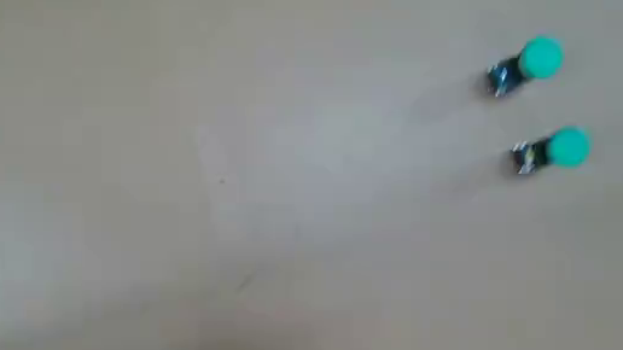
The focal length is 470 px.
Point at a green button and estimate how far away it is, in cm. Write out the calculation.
Location: (542, 53)
Edges: (519, 57), (562, 57)
Span in the image = 562 - 519 = 43 px
Actual span ≈ 3.8 cm
Depth = focal length · actual span / span in the image = 470 · 3.8 / 43 = 41.5 cm
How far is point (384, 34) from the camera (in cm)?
50.5
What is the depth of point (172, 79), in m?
0.514
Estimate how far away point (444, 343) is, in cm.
53.3
